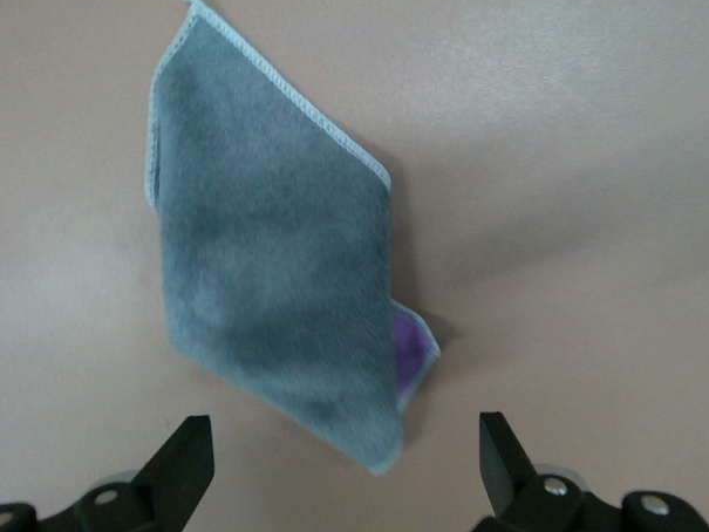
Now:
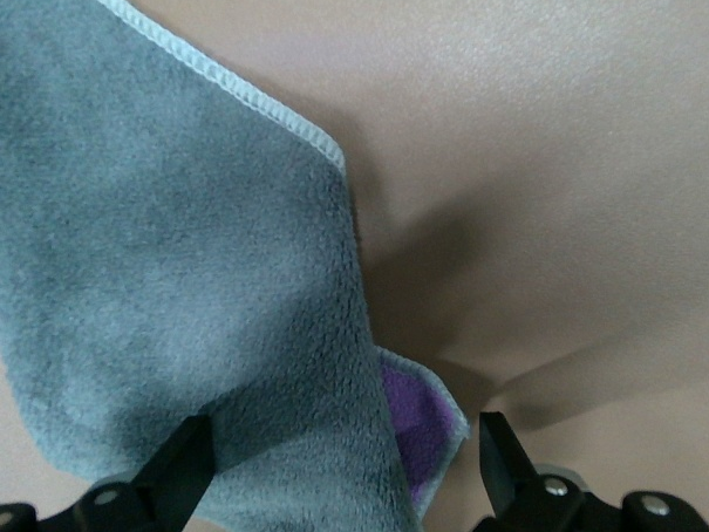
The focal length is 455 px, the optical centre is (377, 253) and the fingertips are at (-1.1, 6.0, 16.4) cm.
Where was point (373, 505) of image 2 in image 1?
[376, 392]
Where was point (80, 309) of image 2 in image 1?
[214, 248]
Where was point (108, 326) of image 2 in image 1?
[229, 261]
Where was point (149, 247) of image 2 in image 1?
[262, 217]
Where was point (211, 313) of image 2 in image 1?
[298, 261]
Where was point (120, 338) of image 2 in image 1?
[235, 269]
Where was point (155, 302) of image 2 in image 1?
[261, 251]
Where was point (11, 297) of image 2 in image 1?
[178, 233]
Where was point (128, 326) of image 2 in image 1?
[242, 262]
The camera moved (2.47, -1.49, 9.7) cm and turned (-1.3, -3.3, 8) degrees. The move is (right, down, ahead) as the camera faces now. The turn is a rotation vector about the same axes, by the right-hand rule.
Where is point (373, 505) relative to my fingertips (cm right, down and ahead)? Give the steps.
Same point in image 1: (376, 392)
Lens distortion: small
With the camera's turn undone = (376, 392) rotated by (1.3, 3.3, -8) degrees = (421, 378)
Shift in y = 378 - 505 = -127 px
Pixels from centre = 378 - 253 = 125 px
Depth = (focal length × move down - pixels from centre × move ahead) / shift = (455 × (-1.49) - 125 × 9.7) / (-127) = (-677.95 - 1212.5) / (-127) = -1890.45 / (-127) = 14.9 cm
Right of the camera = (x - centre x) × depth / focal length = (373 - 377) × 14.9 / 455 = -0.1 cm
Down from the camera = (y - centre y) × depth / focal length = (505 - 253) × 14.9 / 455 = 8.3 cm
Offset = (right, down, depth) - fingertips = (-0.1, 8.3, 14.9) - (-1.1, 6.0, 16.4) = (1.0, 2.3, -1.5) cm
Is that point where the fingertips would close? no
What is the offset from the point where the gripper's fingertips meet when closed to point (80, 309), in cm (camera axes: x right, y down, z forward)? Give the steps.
Same point in image 1: (214, 248)
Lens distortion: small
With the camera's turn undone = (214, 248) rotated by (1.3, 3.3, -8) degrees = (243, 258)
Shift in x = 243 - 80 = 163 px
Pixels from centre = 243 - 377 = -134 px
Depth = (focal length × move right - pixels from centre × move ahead) / shift = (455 × 2.47 - (-134) × 9.7) / 163 = (1123.85 - (-1299.8)) / 163 = 2423.65 / 163 = 14.9 cm
Right of the camera = (x - centre x) × depth / focal length = (80 - 377) × 14.9 / 455 = -9.7 cm
Down from the camera = (y - centre y) × depth / focal length = (309 - 253) × 14.9 / 455 = 1.8 cm
Offset = (right, down, depth) - fingertips = (-9.7, 1.8, 14.9) - (-1.1, 6.0, 16.4) = (-8.6, -4.2, -1.5) cm
Is that point where the fingertips would close? no
